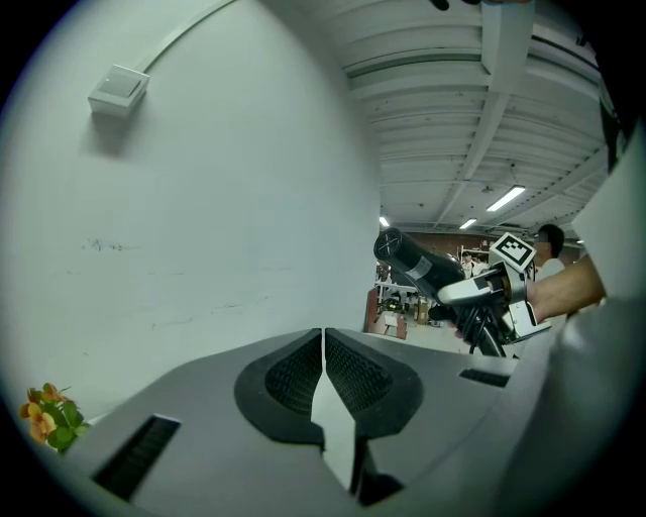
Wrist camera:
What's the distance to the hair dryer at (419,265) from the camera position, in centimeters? about 18.2 centimeters
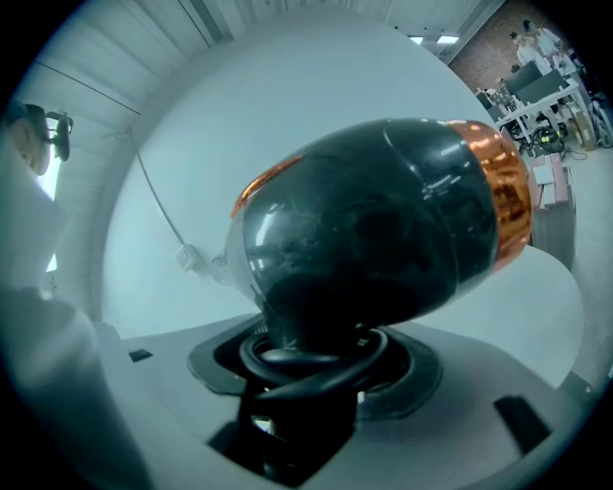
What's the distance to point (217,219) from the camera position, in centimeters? about 49.8 centimeters
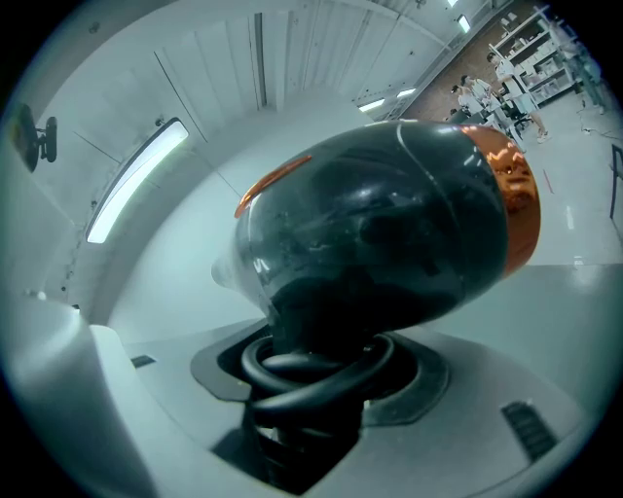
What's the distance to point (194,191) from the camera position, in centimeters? about 110.2 centimeters
